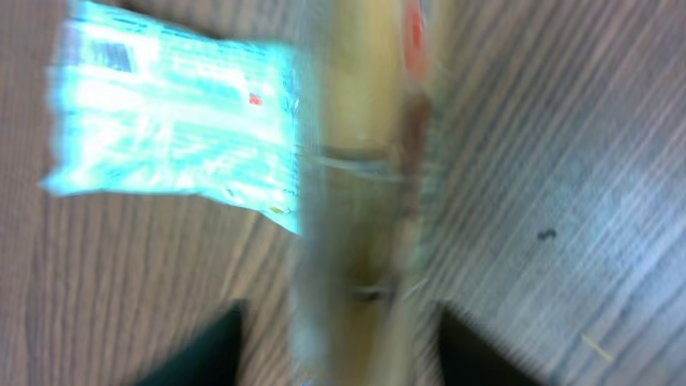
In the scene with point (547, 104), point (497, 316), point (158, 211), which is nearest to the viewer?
point (547, 104)

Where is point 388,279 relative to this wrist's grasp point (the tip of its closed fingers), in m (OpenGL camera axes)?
(0.023, -0.006, -0.067)

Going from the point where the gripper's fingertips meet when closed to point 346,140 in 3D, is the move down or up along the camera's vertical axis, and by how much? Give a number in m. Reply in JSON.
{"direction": "up", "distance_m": 0.056}

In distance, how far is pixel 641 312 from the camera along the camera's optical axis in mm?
153

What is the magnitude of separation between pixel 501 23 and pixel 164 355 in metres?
0.252

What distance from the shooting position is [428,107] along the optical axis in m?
0.146

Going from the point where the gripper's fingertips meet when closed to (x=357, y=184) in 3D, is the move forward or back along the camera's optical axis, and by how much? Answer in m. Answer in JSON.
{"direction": "forward", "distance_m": 0.055}

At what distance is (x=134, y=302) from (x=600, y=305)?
24.6 centimetres

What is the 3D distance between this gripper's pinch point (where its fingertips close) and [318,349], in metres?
0.103

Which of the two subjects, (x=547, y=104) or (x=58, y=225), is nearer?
(x=547, y=104)

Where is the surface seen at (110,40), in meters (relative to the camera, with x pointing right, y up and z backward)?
(-0.103, 0.068, -0.155)

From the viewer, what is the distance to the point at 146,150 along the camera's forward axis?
168 mm

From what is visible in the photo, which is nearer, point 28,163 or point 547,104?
point 547,104

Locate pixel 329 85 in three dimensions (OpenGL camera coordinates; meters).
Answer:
(-0.004, 0.043, -0.142)

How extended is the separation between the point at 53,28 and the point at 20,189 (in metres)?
0.095

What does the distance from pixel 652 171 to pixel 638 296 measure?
0.056 metres

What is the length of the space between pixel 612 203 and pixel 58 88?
26.7 centimetres

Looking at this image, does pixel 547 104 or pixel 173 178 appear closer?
pixel 547 104

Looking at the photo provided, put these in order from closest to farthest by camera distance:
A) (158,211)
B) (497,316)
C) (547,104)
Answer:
(547,104) < (497,316) < (158,211)

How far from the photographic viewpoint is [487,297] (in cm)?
16.4

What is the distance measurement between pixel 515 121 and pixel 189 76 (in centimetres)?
14.1

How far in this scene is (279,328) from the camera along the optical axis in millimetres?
191

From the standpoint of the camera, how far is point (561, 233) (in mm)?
150

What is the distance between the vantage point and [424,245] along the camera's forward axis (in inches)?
6.40

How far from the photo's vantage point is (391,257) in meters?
0.158

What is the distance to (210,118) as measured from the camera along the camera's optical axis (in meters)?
0.157

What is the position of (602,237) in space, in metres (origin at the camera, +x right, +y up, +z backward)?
(0.112, -0.020, -0.147)
